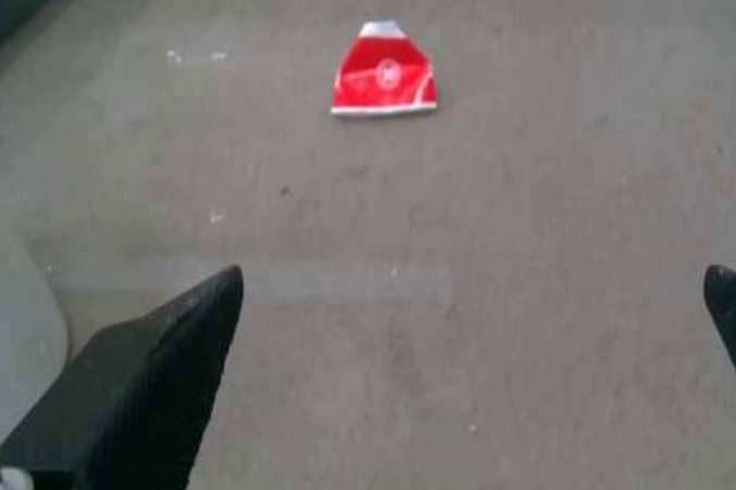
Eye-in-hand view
> Give me the range from the camera to the red packet. Answer "absent" if you can't see it.
about 82.1 cm
